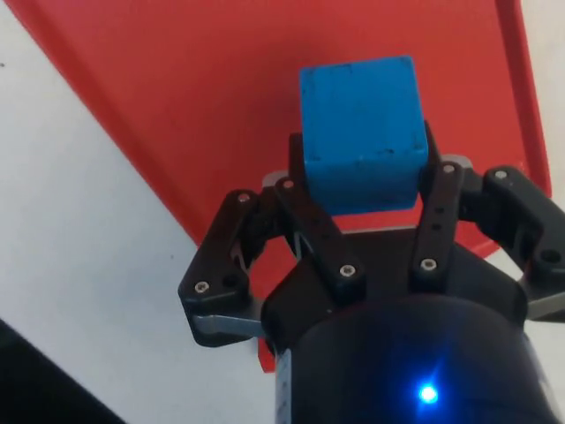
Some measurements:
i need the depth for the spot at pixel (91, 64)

Approximately 33.0 centimeters

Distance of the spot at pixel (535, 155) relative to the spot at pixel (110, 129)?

Approximately 29.0 centimeters

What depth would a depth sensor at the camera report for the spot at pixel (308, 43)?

Approximately 32.9 centimeters

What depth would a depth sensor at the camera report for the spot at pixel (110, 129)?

Approximately 34.5 centimeters

